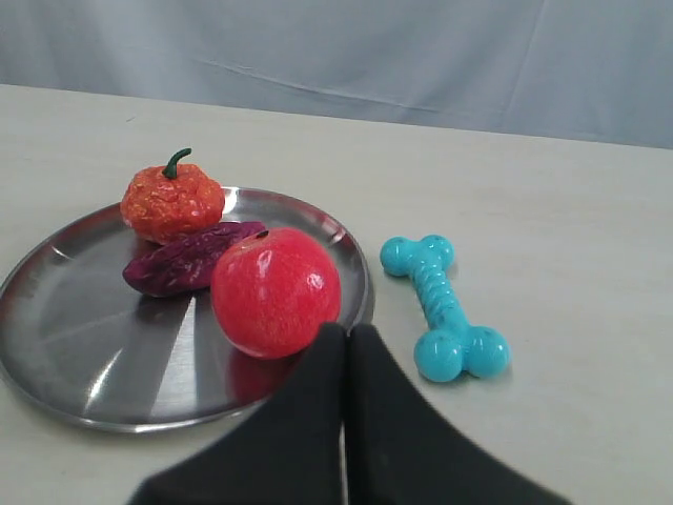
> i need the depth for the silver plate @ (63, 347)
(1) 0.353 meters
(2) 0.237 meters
(1) 0.353 meters
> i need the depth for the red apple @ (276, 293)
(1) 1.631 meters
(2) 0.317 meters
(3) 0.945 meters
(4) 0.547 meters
(2) 0.317 meters
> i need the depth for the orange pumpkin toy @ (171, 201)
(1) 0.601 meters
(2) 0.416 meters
(2) 0.416 meters
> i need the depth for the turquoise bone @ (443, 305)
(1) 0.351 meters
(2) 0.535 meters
(1) 0.351 meters
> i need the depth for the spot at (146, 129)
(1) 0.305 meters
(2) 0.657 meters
(2) 0.657 meters
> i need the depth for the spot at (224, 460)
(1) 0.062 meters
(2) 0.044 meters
(1) 0.062 meters
